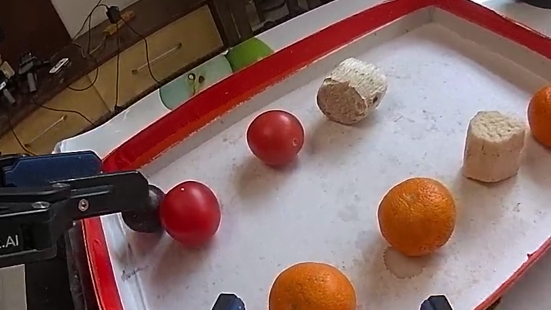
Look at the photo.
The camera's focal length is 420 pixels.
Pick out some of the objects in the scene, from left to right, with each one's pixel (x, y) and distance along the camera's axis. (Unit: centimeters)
1. beige banana piece: [354, 87], 23.1 cm
2. orange tangerine: [416, 217], 17.1 cm
3. beige banana piece: [495, 142], 18.5 cm

